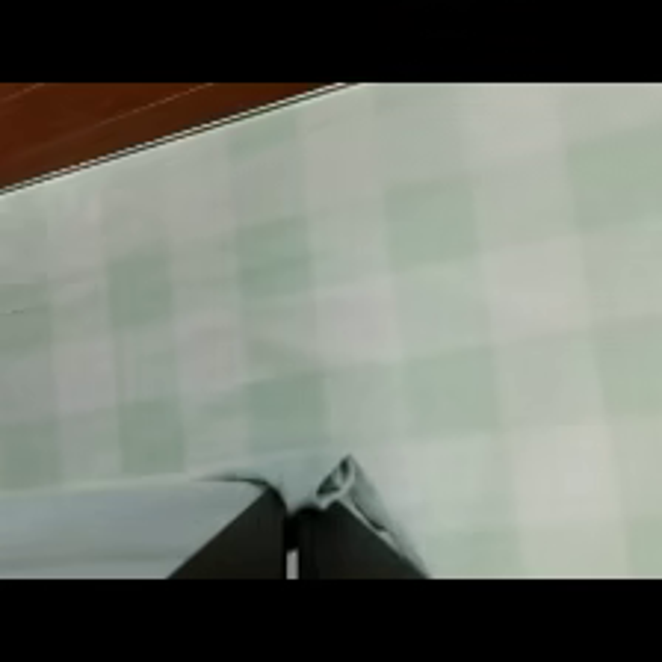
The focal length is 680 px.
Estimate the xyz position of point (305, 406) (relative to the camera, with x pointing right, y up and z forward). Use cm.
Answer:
(0.9, -1.9, 34.0)

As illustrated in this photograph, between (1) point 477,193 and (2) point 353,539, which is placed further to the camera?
(1) point 477,193

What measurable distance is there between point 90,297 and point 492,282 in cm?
22.4

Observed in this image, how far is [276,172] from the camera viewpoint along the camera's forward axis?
35.6cm

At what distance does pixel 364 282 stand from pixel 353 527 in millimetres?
192

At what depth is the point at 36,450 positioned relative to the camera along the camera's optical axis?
0.397 meters

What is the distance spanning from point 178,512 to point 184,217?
0.161m

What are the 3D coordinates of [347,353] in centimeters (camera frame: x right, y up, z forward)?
(2.9, 0.7, 33.4)

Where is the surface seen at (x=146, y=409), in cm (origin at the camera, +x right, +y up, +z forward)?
(-7.8, -2.3, 37.3)

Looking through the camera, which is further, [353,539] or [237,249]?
[237,249]

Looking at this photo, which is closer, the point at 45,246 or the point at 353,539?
the point at 353,539

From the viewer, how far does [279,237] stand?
0.352 meters

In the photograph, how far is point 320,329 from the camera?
340 mm

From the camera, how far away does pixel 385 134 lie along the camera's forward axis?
336 mm

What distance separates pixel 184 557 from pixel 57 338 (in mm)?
148

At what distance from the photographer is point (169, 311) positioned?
373 mm

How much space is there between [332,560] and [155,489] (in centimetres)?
24.2

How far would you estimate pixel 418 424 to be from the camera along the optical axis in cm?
31.8

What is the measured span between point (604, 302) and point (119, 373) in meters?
0.249

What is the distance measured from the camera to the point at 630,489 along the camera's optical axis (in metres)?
0.283

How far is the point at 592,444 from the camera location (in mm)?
291
